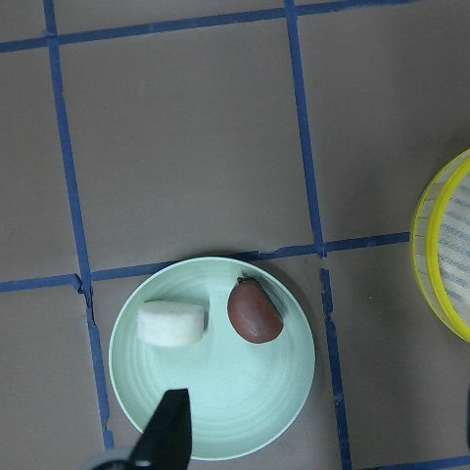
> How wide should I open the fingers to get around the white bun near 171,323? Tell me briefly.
0.044 meters or so.
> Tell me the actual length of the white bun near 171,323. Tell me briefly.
It's 0.065 meters long.
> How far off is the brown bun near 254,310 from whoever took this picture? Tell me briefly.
Roughly 0.437 meters from the viewpoint.
